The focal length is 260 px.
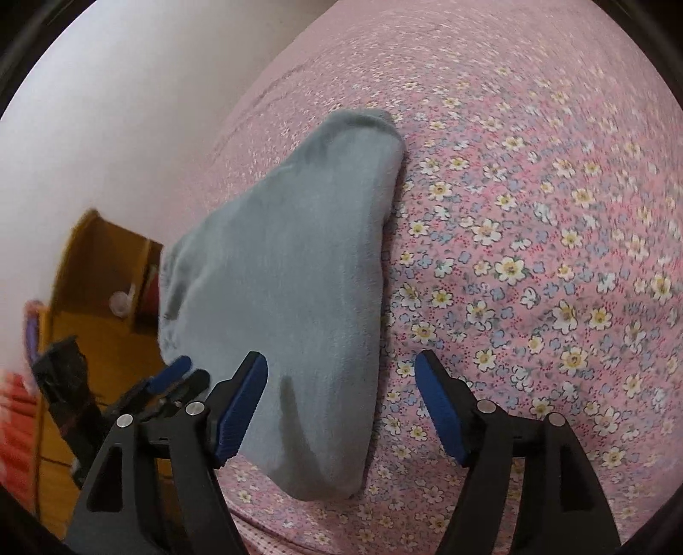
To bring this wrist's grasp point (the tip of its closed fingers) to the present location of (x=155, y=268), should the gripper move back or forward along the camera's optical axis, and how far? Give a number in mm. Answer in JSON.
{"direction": "forward", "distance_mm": 875}

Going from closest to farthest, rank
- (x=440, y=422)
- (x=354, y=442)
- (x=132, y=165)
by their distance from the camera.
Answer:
(x=440, y=422) < (x=354, y=442) < (x=132, y=165)

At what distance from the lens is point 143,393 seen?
0.202 m

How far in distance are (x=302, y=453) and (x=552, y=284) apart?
144 mm

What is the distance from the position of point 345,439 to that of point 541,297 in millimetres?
110

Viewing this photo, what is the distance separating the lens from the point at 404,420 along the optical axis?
112 millimetres

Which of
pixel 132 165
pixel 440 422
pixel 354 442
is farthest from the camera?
pixel 132 165

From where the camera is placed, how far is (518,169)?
0.336 ft

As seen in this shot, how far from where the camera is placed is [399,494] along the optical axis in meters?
0.100

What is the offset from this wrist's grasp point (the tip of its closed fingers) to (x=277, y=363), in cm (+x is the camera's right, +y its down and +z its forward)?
(-3.8, 1.0, 1.9)

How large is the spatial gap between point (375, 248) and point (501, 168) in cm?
8.2

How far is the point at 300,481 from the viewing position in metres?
0.116

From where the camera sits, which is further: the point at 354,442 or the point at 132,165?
the point at 132,165

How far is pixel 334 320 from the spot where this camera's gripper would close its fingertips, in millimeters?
20

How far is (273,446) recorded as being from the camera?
5.20 inches

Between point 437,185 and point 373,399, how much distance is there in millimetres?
117

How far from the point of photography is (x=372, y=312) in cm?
12.6

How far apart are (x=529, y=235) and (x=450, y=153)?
0.070 meters

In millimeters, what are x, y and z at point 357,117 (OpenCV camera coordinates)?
(12, -119, 158)

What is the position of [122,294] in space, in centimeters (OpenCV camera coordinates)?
(-95.6, 3.9, 86.6)

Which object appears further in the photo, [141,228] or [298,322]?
[141,228]

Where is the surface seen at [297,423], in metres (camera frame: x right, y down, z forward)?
(-0.023, 0.074, 0.127)

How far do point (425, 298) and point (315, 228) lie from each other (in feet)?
0.250

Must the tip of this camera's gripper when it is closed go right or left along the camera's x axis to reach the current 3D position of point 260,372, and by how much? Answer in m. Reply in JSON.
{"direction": "left", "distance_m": 0.034}

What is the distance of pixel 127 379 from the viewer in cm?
68.4

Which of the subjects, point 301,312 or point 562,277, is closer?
point 562,277

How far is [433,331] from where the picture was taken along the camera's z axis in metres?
0.114
